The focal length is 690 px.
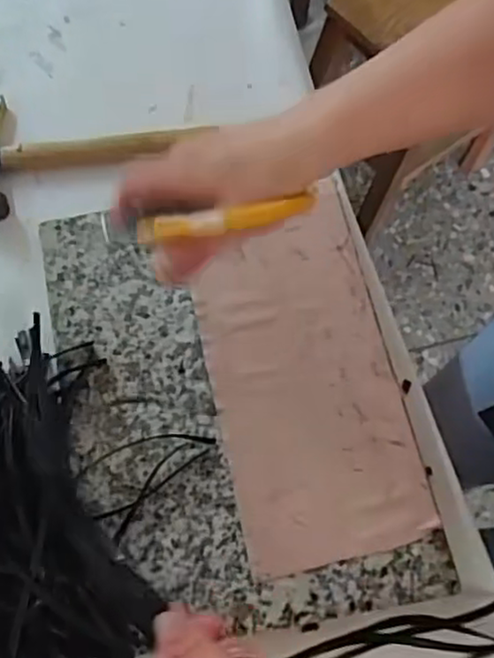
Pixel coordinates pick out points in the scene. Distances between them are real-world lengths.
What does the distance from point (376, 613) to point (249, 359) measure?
0.22 metres

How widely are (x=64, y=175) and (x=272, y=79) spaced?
0.24 metres

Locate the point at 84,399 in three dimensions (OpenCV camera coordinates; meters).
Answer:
(-0.137, 0.060, 0.565)

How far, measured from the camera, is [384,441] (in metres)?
0.57

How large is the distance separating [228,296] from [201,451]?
0.14m

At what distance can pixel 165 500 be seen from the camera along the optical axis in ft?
1.79

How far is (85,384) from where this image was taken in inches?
22.36

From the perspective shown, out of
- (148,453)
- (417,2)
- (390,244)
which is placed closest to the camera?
(148,453)

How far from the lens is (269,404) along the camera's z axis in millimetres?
581

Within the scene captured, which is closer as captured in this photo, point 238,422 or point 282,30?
point 238,422

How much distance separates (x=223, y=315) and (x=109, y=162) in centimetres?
20.0

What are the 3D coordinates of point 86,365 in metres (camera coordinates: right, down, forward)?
(-0.137, 0.031, 0.569)

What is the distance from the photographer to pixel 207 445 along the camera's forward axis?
22.02 inches

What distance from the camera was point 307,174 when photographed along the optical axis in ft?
1.30

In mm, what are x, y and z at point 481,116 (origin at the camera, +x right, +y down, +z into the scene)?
(131, -121, 406)

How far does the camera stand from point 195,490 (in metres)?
0.55

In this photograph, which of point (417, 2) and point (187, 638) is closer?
point (187, 638)

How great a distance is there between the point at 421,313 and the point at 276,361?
89.5cm

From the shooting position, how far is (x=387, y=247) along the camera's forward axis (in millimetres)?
1481

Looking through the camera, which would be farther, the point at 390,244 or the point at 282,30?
the point at 390,244

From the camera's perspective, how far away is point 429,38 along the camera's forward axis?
39.2 centimetres

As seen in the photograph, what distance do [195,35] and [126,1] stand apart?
8.9cm

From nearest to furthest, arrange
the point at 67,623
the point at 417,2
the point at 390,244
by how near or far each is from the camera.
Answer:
the point at 67,623, the point at 417,2, the point at 390,244
